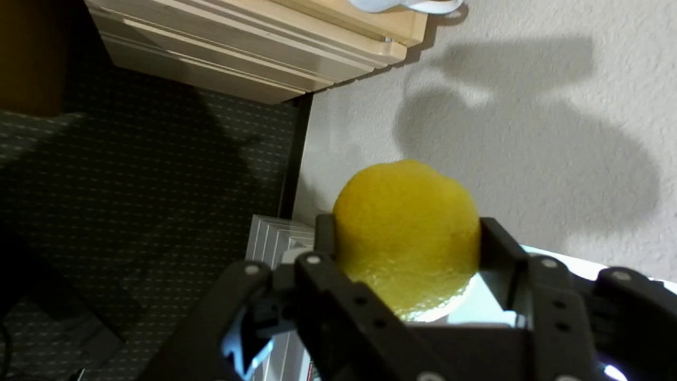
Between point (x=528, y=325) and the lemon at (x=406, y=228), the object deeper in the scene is the lemon at (x=406, y=228).
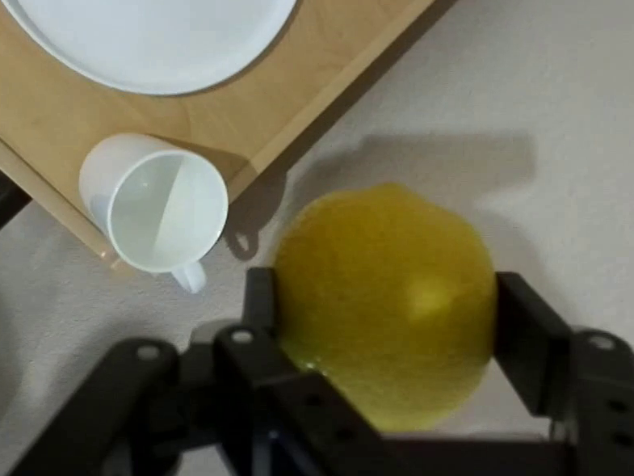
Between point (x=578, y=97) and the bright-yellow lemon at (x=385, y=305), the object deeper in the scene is point (x=578, y=97).
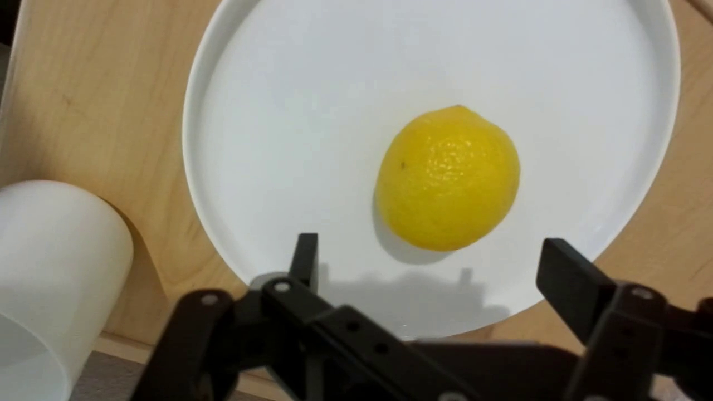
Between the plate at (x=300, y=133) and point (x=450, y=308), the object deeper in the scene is point (x=450, y=308).
